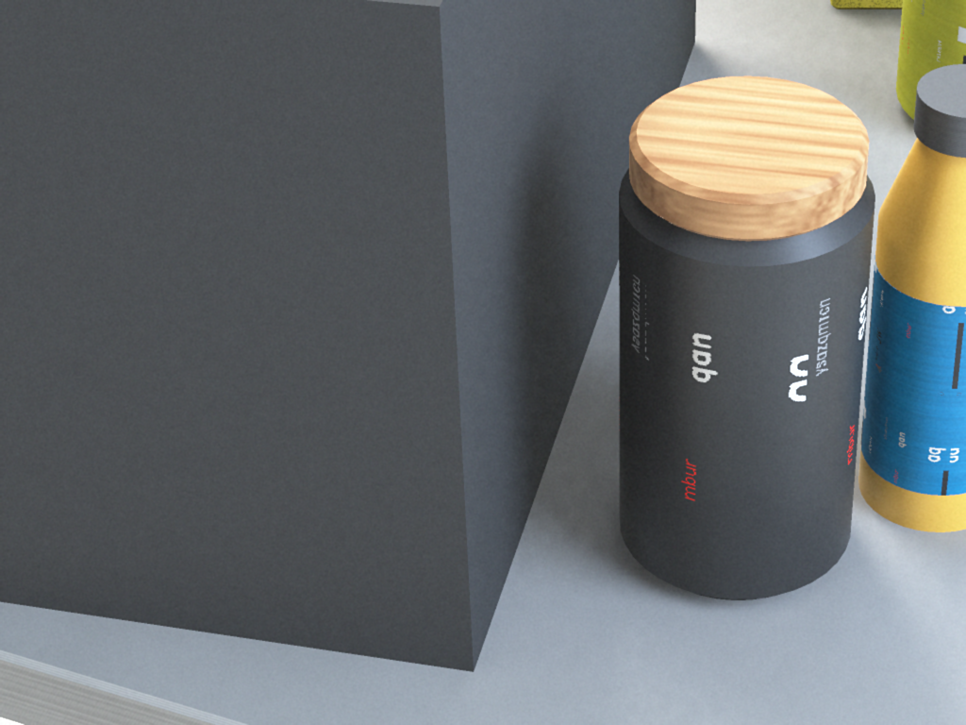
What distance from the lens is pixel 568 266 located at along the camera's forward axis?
78.2 centimetres

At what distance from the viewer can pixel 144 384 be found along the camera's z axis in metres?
0.67

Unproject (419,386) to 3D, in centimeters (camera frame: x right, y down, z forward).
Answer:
(-1.7, 0.6, 65.0)

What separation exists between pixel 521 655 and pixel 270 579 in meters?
0.08

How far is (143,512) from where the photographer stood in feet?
2.31

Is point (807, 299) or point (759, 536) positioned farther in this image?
point (759, 536)

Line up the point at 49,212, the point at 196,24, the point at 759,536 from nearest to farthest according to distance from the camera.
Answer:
the point at 196,24 < the point at 49,212 < the point at 759,536

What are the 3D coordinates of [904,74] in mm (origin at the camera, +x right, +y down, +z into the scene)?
(163, -112, 936)

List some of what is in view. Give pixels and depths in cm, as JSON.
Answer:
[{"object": "jar", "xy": [741, 334], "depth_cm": 66.4}]

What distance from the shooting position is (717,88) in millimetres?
687

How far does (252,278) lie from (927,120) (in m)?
0.20

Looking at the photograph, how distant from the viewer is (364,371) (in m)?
0.65

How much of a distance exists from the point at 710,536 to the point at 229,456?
14.3cm

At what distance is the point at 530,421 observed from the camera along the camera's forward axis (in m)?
0.75

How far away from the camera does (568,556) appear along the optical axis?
0.75m

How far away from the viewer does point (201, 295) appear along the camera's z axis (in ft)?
2.13

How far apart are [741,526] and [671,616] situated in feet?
0.13
